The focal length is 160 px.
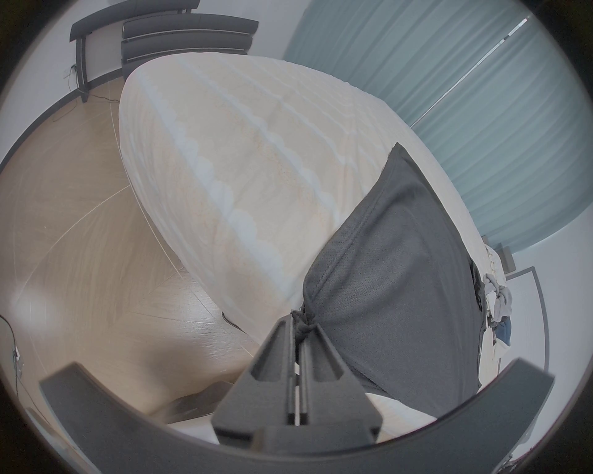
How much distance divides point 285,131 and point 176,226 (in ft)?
0.489

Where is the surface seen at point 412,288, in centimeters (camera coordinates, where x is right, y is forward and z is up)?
(12.4, 14.4, -5.5)

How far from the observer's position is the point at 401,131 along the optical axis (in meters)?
0.532

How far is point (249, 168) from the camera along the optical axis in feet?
0.393

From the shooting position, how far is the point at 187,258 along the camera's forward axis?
158mm

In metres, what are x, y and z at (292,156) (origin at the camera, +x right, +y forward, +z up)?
(-0.003, 0.144, 0.077)

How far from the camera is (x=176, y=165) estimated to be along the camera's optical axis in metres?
0.108

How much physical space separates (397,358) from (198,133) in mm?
273

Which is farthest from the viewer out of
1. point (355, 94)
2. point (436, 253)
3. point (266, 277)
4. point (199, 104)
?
point (355, 94)

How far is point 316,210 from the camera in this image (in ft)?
0.433

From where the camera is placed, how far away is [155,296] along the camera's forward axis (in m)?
0.351

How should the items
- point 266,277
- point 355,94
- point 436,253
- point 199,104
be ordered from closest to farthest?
point 266,277, point 199,104, point 436,253, point 355,94

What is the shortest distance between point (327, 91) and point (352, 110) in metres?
0.084

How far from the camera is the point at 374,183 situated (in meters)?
0.193

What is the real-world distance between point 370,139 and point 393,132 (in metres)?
0.281

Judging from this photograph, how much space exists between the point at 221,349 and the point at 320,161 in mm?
530

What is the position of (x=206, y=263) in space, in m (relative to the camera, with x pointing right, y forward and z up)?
(-0.074, 0.123, -0.022)

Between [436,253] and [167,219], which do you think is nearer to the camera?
[167,219]

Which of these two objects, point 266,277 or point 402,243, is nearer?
point 266,277

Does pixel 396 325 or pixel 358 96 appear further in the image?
pixel 358 96

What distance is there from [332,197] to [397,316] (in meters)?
0.127

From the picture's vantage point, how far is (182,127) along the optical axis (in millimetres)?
110

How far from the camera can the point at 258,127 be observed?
0.142 metres
